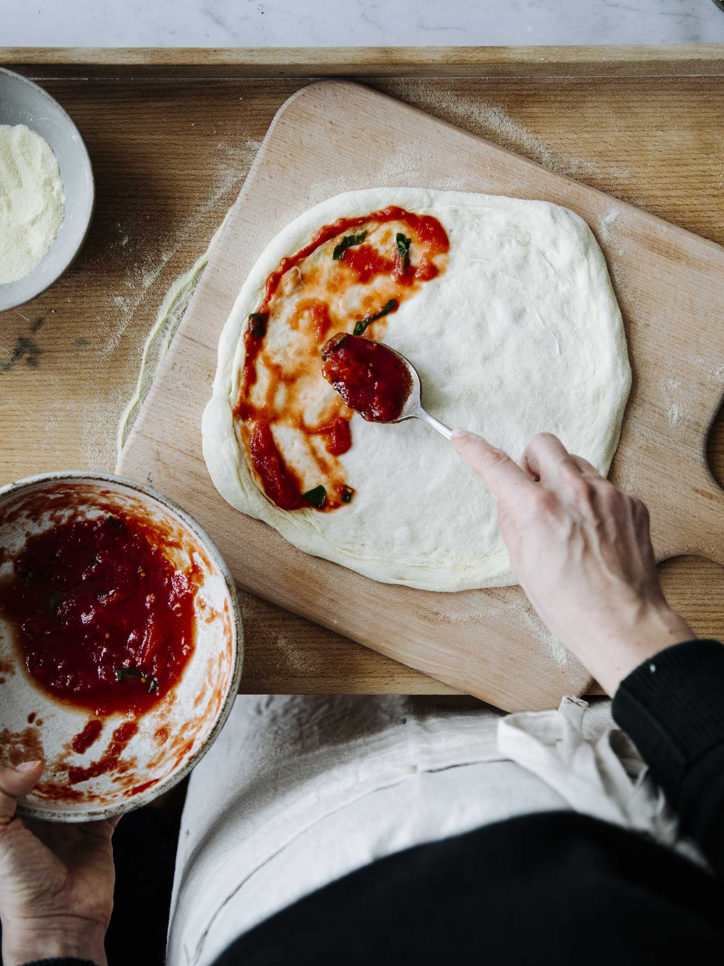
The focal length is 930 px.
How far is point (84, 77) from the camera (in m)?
0.59
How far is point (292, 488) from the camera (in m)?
0.58
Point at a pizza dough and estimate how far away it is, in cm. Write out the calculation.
Position in the image: (472, 377)
Edge pixels: (307, 551), (585, 223)
Span in the image = √((585 - 307)² + (551 - 223)²) = 430 px
Real span ≈ 27.0 cm
Depth = focal length × real span / span in the image = 930 × 27.0 / 430 = 58.4 cm
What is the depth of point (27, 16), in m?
0.64
